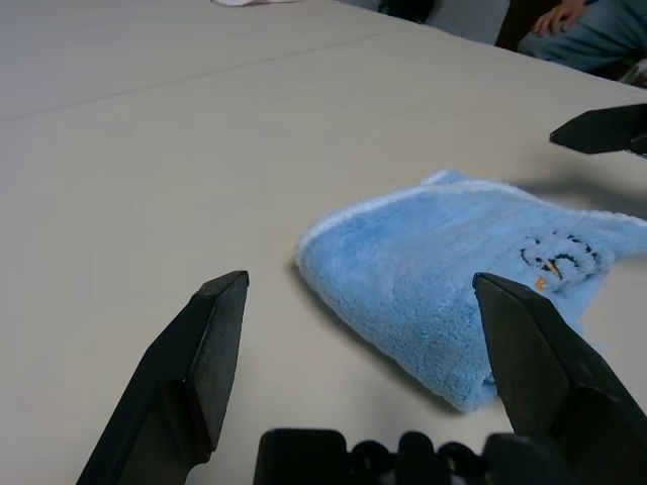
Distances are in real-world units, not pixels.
Query: Can you measure the point at 419,250 to the point at 470,437? Reply in plain English.
Result: It's about 3.4in.
Query: I want to know how far the point at 453,92 is from the camera. Reply in plain English.
Result: About 19.3in.
Query: How much farther into the scene does the point at 209,234 lie than the point at 419,250? Reply in plain English.
Result: The point at 209,234 is 2.2in farther back.
Query: the point at 148,155 further than 9in from cam
Result: Yes
Query: I'd like the distance from the camera to the point at 470,437. Reply in plain English.
Result: 6.8in, roughly.
